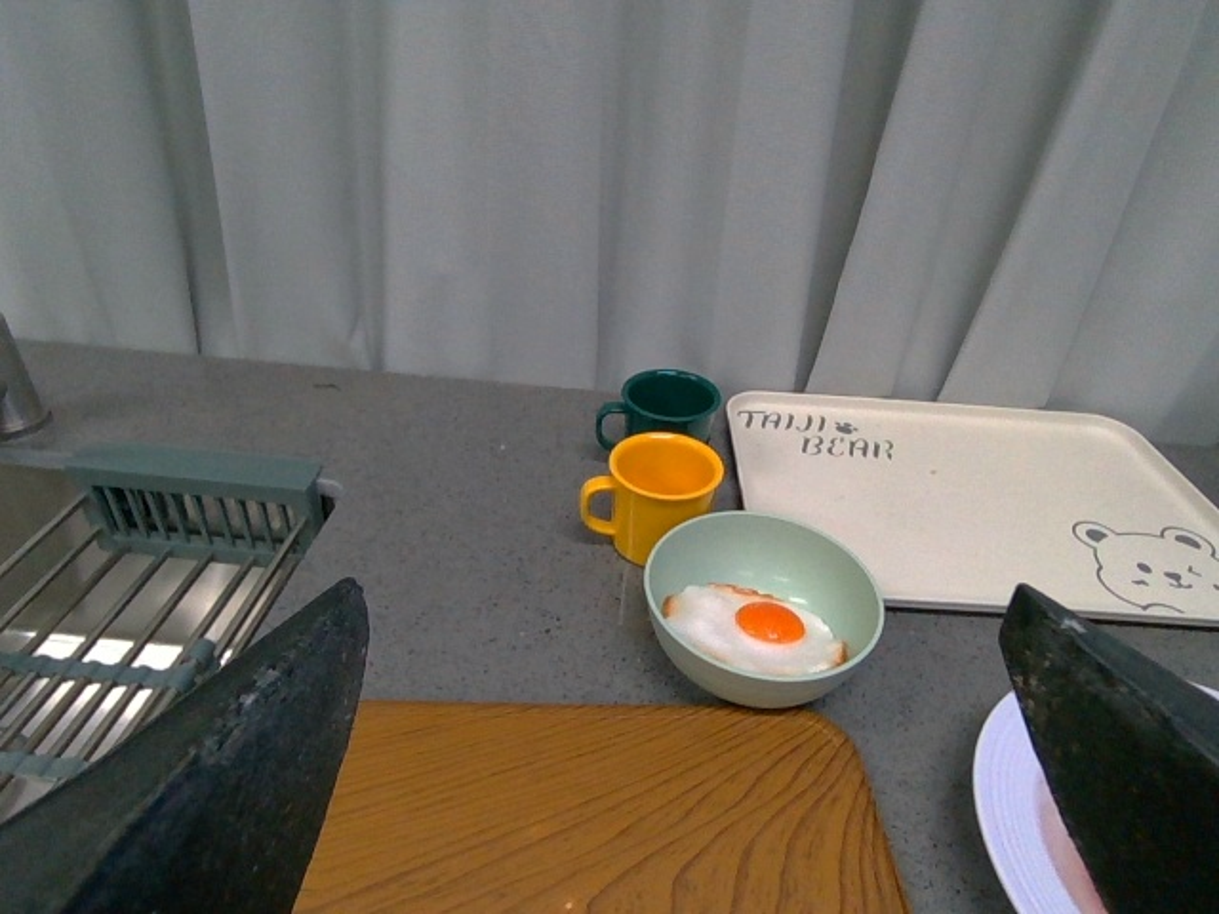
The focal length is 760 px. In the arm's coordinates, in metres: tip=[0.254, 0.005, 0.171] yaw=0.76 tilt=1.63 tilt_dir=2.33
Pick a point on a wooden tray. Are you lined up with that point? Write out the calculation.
Wooden tray: at (574, 810)
Going straight down, the gripper lands: below the picture
Gap right in the picture: about -0.019 m
Gap up in the picture: about 0.166 m
Picture right, in the arm's axes = (cos(yaw), sin(yaw)) = (cos(0.76), sin(0.76)) = (0.725, 0.689)
Picture up, in the arm's axes = (-sin(yaw), cos(yaw)) = (-0.689, 0.725)
Move = gap right * picture right + gap up * picture up = -0.019 * (0.725, 0.689) + 0.166 * (-0.689, 0.725) = (-0.128, 0.107) m
Target = tip + move = (0.254, 0.005) + (-0.128, 0.107) = (0.126, 0.112) m
Length of the move = sqrt((-0.128)^2 + 0.107^2) = 0.167 m
Lined up (within 0.02 m)? 0.167 >= 0.02, so no
